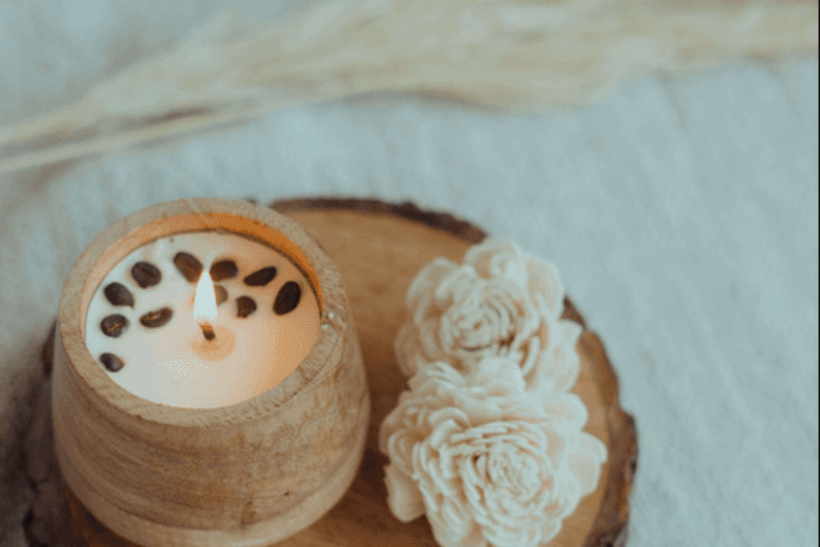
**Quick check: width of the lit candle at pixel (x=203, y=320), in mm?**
69 millimetres

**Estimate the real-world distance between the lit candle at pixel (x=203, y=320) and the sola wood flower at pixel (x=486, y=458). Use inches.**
3.7 inches

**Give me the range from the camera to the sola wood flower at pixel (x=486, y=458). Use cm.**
44.2 centimetres

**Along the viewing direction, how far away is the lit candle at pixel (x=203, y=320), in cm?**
42.9 centimetres

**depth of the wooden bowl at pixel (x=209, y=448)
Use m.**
0.409 metres

